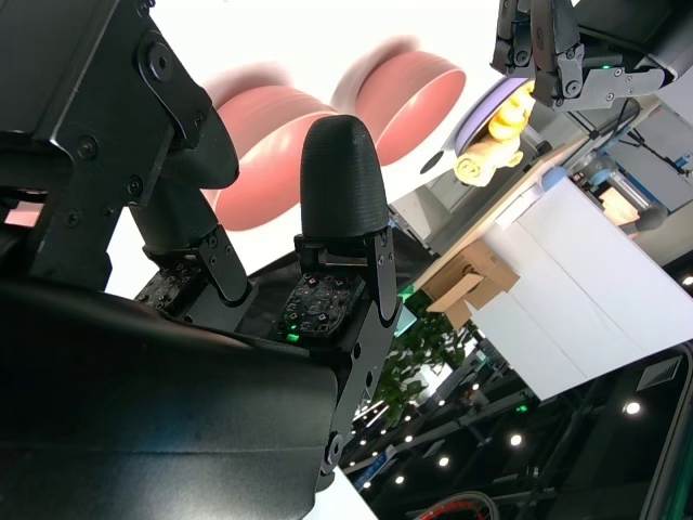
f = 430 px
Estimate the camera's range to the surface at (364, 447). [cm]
475 cm.
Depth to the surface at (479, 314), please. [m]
2.46 m.
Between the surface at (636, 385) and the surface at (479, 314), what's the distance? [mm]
2451 mm.
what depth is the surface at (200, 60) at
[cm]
25 cm.
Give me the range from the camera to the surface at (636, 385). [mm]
3840 mm.
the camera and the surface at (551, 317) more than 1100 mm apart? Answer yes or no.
Yes.
